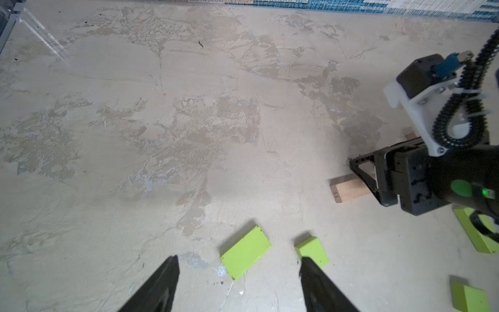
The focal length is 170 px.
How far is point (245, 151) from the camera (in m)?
0.274
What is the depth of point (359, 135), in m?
0.303
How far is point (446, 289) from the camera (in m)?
0.239
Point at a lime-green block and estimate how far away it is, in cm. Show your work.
Pixel: (253, 245)
Opposite edges: (237, 242), (254, 262)
Apparent size = √((254 - 237)² + (262 - 242)²) = 26 px
Actual size ≈ 3.1 cm
Depth = focal length × actual size / apparent size = 170 × 3.1 / 26 = 20.3 cm
